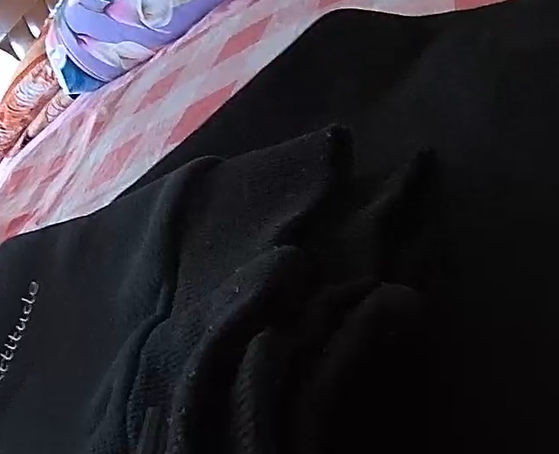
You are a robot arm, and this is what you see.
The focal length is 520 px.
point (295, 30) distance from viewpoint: 39 cm
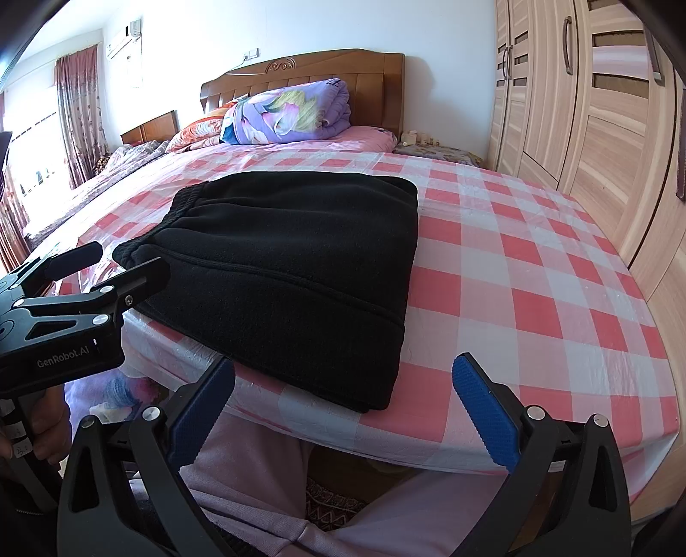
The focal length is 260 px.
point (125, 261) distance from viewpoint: 19 cm
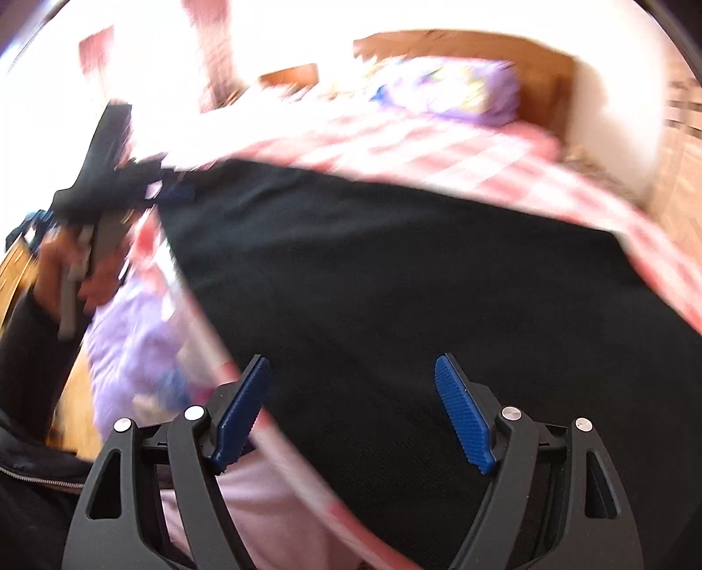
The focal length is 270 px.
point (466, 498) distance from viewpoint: 10 cm
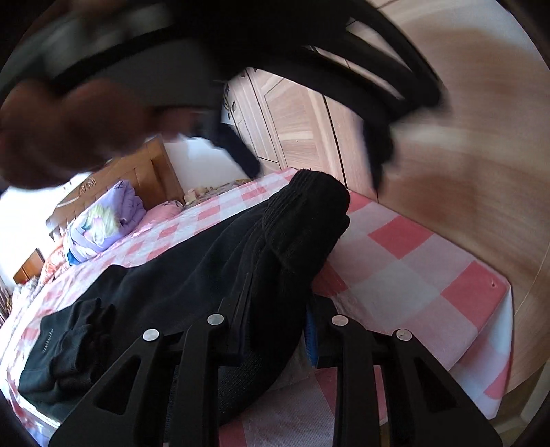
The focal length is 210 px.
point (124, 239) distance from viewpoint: 106 cm
